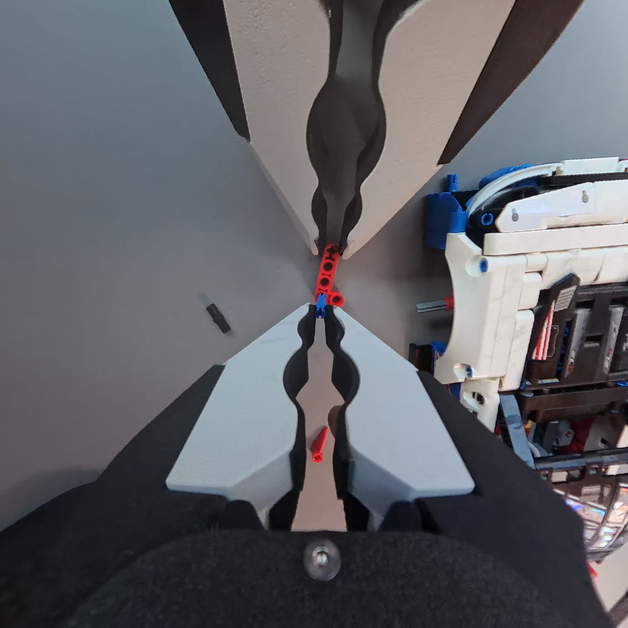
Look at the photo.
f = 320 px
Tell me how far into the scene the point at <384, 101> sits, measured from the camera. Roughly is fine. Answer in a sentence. Measured from the camera, the point at <384, 101> is 9 cm away.
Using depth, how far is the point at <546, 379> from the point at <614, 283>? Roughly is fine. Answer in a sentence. Measured in 3D, the distance from the point at <546, 379> to the point at <614, 283> is 5 cm.
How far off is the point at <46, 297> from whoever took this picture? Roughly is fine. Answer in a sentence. The point at <46, 297> lies at roughly 16 cm from the camera.
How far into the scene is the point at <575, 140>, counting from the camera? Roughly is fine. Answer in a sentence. By my estimate, the point at <575, 140> is 15 cm from the camera.
